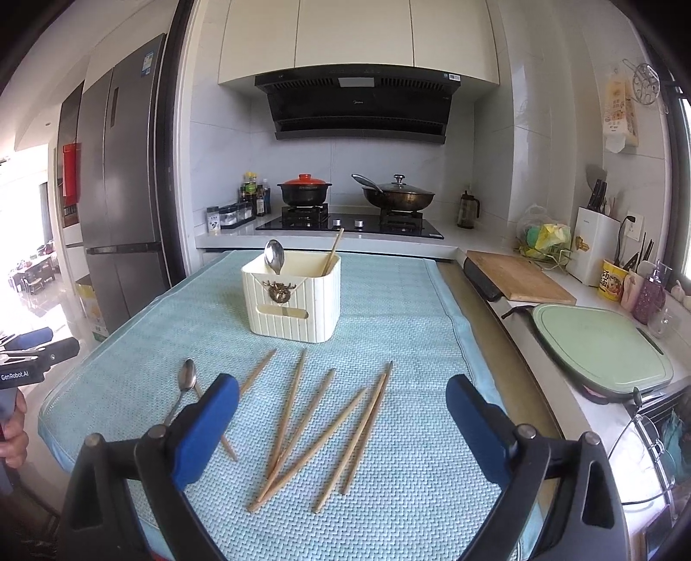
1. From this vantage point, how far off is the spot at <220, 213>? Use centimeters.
105.1 cm
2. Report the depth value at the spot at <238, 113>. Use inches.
43.3 in
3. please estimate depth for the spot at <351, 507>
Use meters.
0.209 m
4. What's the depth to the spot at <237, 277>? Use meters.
0.737 m
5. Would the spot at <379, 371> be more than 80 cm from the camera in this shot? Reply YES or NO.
NO
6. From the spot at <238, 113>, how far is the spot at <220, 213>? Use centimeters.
63.1 cm
